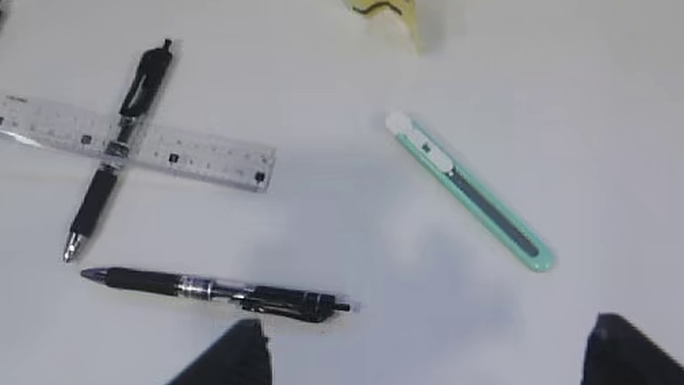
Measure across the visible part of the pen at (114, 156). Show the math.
True span ≈ 13.7 cm
Edges: (71, 261), (161, 47)
Span in the image = √((161 - 71)² + (261 - 47)²) = 232 px
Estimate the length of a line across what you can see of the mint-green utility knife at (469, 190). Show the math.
True span ≈ 12.7 cm
Edges: (390, 114), (549, 267)
Span in the image = √((549 - 390)² + (267 - 114)²) = 221 px
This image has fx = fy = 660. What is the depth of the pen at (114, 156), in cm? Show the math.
Depth = focal length × true span / span in the image = 660 × 13.7 / 232 = 39.0 cm
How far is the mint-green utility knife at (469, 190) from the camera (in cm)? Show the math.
Depth = focal length × true span / span in the image = 660 × 12.7 / 221 = 37.9 cm
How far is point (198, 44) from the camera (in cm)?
42.3
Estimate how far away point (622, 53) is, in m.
0.420
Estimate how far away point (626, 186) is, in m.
0.388
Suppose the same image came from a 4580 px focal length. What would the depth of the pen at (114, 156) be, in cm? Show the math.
Depth = focal length × true span / span in the image = 4580 × 13.7 / 232 = 270.5 cm
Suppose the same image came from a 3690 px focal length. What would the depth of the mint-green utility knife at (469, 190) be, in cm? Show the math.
Depth = focal length × true span / span in the image = 3690 × 12.7 / 221 = 212.0 cm
